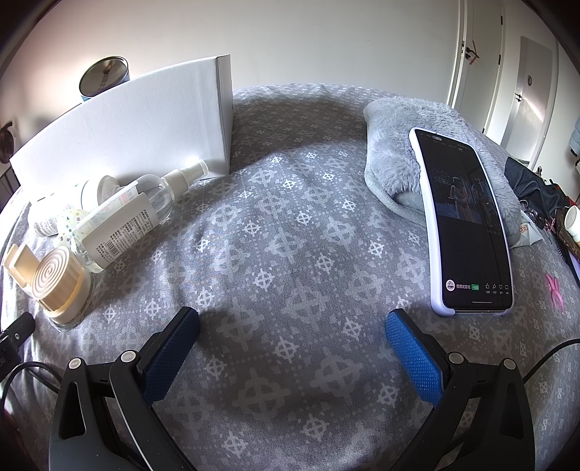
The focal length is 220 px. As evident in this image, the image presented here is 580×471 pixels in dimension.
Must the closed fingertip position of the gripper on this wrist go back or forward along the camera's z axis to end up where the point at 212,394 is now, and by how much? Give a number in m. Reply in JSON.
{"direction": "back", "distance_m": 0.021}

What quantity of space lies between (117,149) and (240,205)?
184 millimetres

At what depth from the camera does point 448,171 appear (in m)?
0.183

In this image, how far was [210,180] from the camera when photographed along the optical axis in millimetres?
250

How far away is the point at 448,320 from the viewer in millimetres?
132

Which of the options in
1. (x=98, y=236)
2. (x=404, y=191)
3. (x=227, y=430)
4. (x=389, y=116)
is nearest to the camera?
(x=227, y=430)

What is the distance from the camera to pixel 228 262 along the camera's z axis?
0.571 ft

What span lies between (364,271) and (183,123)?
0.793 feet

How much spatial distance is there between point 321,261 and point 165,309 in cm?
12.8

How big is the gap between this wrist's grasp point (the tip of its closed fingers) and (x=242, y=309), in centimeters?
4.1

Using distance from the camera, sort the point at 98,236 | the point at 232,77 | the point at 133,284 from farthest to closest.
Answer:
the point at 232,77, the point at 133,284, the point at 98,236

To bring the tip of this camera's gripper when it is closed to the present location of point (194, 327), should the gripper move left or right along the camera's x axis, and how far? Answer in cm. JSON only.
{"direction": "left", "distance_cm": 6.2}

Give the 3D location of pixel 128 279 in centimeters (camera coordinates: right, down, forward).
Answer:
(-14.7, 3.2, 16.3)

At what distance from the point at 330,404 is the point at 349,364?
29 mm

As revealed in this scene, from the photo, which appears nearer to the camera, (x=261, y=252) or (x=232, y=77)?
(x=261, y=252)

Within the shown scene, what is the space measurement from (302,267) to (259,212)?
0.240 feet

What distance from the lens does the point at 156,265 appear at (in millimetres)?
174

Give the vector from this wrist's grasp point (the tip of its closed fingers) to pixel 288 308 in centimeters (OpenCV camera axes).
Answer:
(-0.3, 0.7, 2.0)

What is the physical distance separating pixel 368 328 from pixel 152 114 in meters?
0.294

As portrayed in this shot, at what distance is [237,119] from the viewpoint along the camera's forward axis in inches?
14.99

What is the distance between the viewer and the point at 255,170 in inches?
10.13

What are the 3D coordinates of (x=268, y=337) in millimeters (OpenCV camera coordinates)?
(-15, 60, 136)

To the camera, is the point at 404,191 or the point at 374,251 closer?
the point at 374,251

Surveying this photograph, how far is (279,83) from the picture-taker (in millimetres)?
980

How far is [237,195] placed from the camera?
0.228m

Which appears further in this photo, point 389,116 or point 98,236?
point 389,116

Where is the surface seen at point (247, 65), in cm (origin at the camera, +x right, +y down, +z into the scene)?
(-22.4, -90.9, 85.2)
